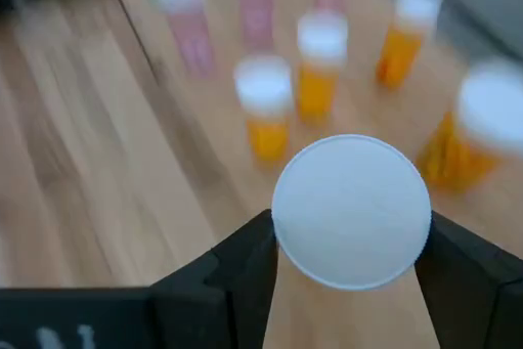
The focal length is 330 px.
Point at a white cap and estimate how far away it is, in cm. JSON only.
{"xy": [350, 200], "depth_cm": 9.5}
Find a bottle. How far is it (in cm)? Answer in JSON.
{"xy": [419, 4], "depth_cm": 19.9}
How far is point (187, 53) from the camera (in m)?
0.223
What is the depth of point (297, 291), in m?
0.317
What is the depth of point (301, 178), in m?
0.097
